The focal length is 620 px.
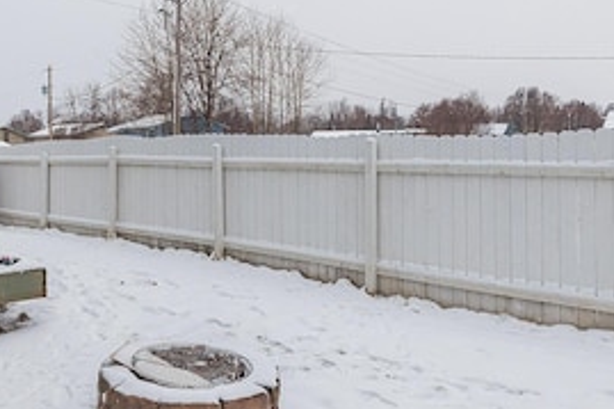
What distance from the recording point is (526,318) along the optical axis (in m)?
5.62

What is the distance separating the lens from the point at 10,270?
5.15m

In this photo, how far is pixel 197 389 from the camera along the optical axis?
114 inches

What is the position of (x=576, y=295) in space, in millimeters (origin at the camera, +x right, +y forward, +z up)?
(2104, 5337, -691)

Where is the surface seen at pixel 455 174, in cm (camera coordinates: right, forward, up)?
(133, 591, 31)

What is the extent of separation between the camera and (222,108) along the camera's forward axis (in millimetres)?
24513

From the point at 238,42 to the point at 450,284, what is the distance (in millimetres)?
20691

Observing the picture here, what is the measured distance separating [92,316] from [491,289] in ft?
11.6

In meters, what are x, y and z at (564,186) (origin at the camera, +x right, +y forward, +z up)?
(2.07, 5.37, 0.18)

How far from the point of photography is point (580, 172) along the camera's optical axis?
207 inches

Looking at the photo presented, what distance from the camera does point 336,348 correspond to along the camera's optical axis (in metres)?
4.87

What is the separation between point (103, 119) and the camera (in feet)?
127

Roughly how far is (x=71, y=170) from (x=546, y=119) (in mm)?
46648

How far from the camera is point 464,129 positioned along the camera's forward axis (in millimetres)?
44148

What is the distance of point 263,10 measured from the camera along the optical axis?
27.4 m
